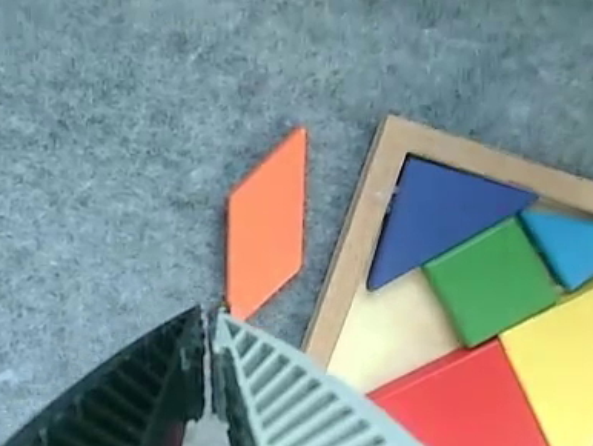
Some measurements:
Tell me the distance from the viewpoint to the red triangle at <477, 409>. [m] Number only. 0.248
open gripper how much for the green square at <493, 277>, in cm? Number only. 3.6
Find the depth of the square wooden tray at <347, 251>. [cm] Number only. 23.9
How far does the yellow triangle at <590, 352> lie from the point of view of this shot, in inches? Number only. 9.7
